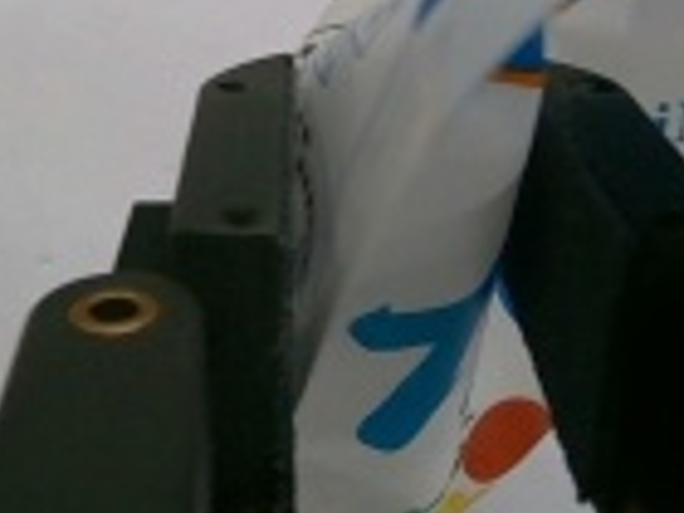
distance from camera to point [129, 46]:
0.244 m
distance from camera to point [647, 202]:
0.082 m
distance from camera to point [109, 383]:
0.068 m
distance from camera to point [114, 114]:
0.234 m
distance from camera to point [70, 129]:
0.229 m
